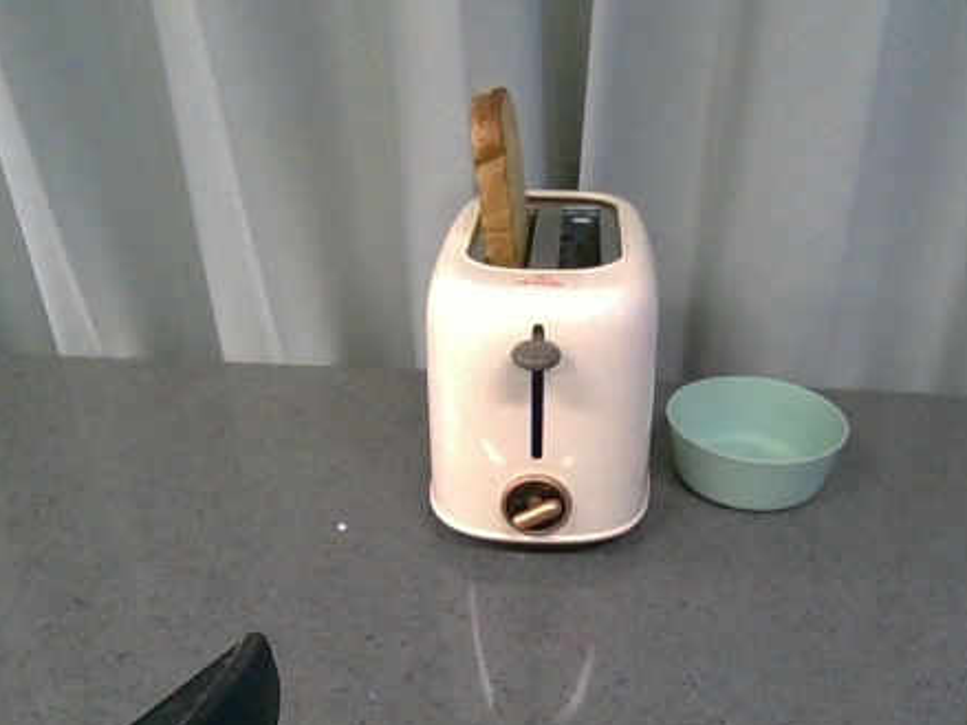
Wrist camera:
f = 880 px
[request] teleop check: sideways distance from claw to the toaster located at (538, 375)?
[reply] 10 mm to the left.
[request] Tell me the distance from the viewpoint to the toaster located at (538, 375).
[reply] 454 mm.
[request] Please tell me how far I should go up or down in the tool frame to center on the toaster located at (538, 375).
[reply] 109 mm down.
